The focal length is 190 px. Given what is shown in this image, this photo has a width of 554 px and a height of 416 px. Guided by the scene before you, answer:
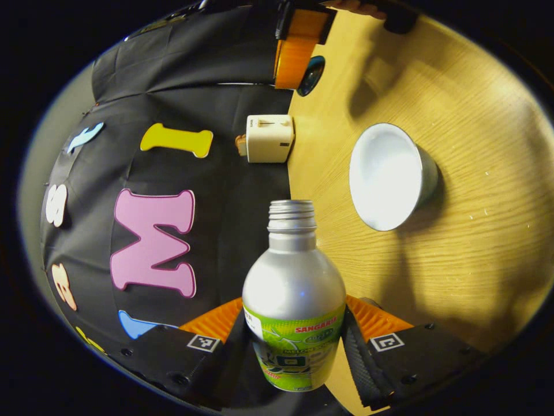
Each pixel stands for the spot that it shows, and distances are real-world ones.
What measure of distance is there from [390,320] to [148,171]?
2.459 feet

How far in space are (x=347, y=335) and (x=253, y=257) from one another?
498 mm

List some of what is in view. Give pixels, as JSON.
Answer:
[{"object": "water bottle", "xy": [293, 300]}, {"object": "teacup", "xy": [390, 176]}, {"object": "wooden table", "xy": [480, 242]}, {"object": "lid", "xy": [311, 75]}]

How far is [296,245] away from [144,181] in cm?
66.3

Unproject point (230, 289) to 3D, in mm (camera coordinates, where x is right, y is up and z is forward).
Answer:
(-144, -272, 490)

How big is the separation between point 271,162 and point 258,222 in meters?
0.279

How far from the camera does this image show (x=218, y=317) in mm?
97

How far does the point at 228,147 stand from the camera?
692 millimetres

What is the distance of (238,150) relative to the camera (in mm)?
684

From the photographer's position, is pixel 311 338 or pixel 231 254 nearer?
pixel 311 338

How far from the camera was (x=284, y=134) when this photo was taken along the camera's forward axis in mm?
573

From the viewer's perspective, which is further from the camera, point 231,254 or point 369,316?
point 231,254

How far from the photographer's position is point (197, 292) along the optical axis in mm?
452

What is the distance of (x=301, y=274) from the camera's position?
0.092 meters

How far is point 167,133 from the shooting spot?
2.053 ft

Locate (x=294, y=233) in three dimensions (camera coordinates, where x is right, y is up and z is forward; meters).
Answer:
(0.009, -0.016, 0.099)

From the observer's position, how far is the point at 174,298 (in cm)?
42.0
